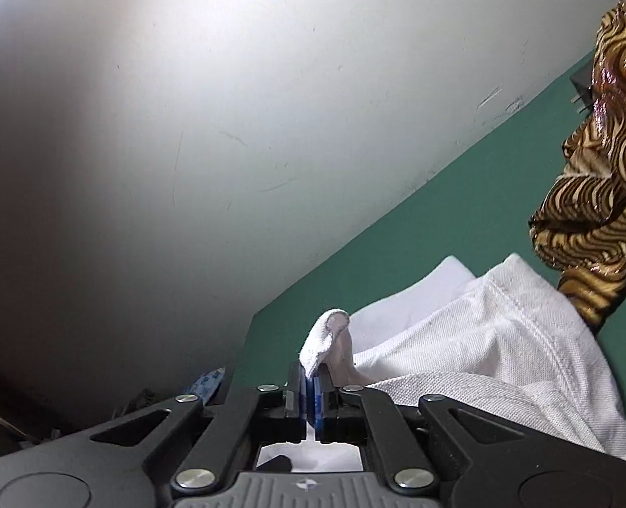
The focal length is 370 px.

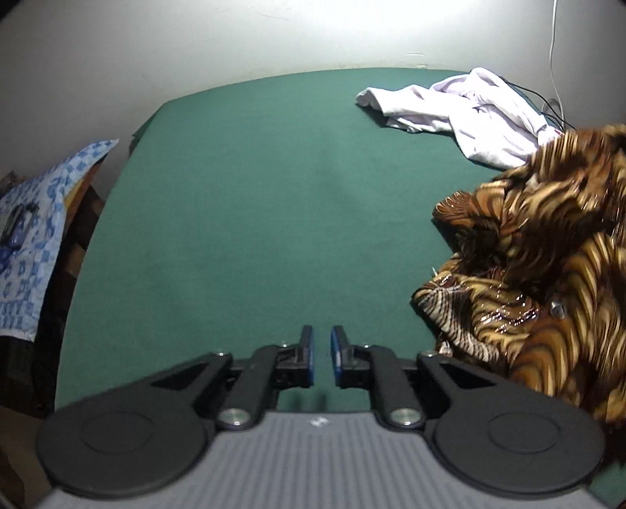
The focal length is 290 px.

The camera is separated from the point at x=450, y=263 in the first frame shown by 33.5 cm.
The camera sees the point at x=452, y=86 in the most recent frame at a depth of 39.3 cm.
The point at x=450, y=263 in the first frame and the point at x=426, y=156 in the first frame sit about 19.1 cm from each other.
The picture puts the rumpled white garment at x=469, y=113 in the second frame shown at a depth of 35.1 cm.
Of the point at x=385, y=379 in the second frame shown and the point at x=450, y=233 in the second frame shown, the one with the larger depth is the point at x=450, y=233 in the second frame shown.
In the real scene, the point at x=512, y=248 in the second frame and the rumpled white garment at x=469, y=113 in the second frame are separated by 27.2 cm, point to point.
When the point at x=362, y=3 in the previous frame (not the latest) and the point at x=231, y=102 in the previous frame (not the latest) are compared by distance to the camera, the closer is the point at x=362, y=3 in the previous frame (not the latest).
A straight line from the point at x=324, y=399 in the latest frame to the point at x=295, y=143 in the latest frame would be 30.4 cm long.
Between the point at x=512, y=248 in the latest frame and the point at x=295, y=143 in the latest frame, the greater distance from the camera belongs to the point at x=295, y=143 in the latest frame.
